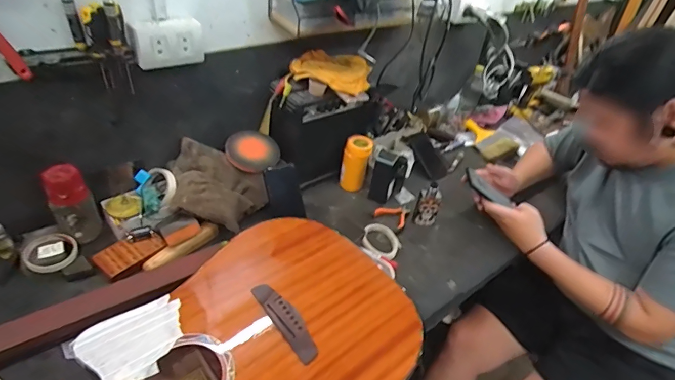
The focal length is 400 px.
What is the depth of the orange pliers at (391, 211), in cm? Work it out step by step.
Edges: (374, 210), (405, 224)
Actual span across the line of sight ~ 8.6 cm
Span in the image = sqrt((405 - 374)**2 + (224 - 210)**2) = 34 px
Depth = focal length * actual span / span in the image = 400 * 8.6 / 34 = 101.2 cm
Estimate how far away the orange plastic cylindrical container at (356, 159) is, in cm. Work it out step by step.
Edges: (362, 135), (346, 191)
Actual span across the line of sight ~ 15.3 cm
Span in the image = sqrt((362 - 346)**2 + (191 - 135)**2) = 58 px
Depth = focal length * actual span / span in the image = 400 * 15.3 / 58 = 105.5 cm
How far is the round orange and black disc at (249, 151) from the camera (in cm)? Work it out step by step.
Edges: (224, 151), (280, 151)
Actual span across the line of sight ~ 13.0 cm
Span in the image = 280 - 224 = 56 px
Depth = focal length * actual span / span in the image = 400 * 13.0 / 56 = 92.9 cm
